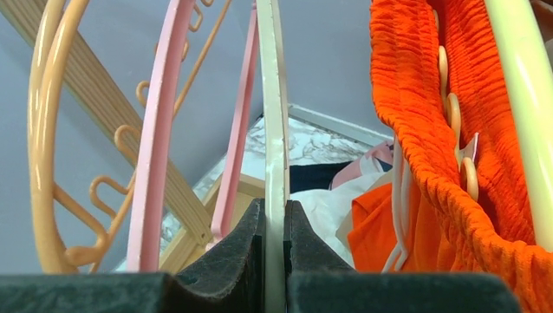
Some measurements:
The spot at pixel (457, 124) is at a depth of 19.1 cm.
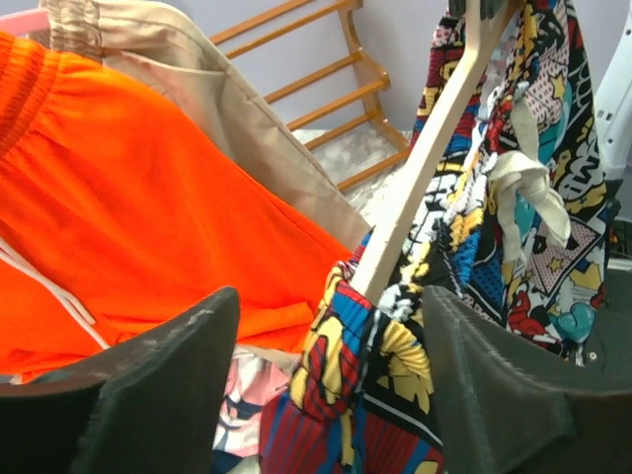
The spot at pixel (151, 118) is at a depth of 38.4 cm.
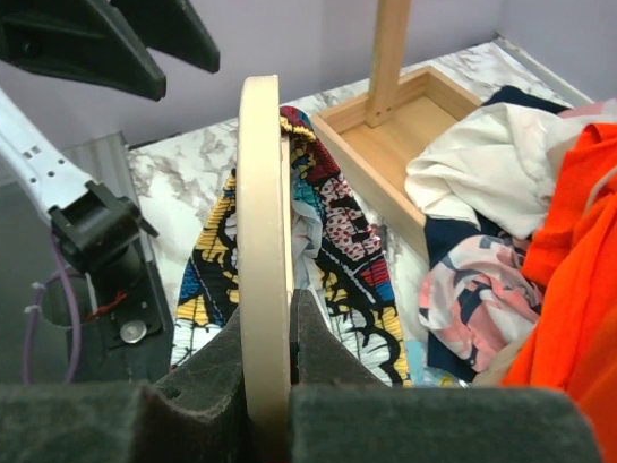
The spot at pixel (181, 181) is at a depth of 74.0 cm.
